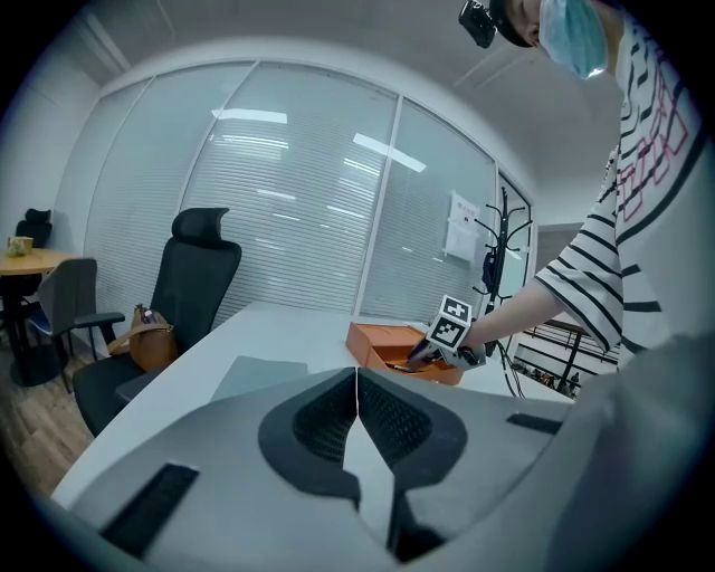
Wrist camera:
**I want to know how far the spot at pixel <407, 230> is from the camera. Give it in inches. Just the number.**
39.6

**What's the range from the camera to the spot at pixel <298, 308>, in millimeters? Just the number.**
847

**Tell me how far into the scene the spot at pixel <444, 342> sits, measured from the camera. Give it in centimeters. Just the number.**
30.5

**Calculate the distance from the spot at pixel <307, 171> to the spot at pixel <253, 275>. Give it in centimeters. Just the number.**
62.9

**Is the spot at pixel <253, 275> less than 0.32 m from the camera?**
no

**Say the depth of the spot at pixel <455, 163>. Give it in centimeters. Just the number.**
106.3

